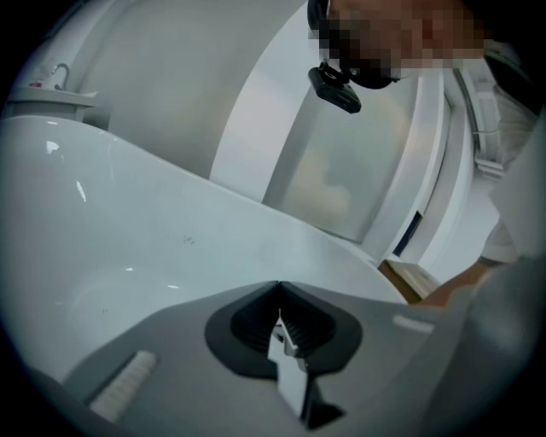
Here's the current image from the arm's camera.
Is the spot at (329, 178) more than 2000 mm from where the picture was taken? Answer: no
I'd like the distance from the camera to the spot at (282, 275). No need to be exact. Answer in a sentence. Answer: The distance between the lens and the spot at (282, 275) is 476 mm.
Would the spot at (355, 190) be farther from the viewpoint than the spot at (239, 186)? Answer: yes
How far into the scene is the spot at (276, 265), counting from the camera? No need to be exact. Answer in a sentence. Answer: In this image, the depth of the spot at (276, 265) is roughly 467 mm.
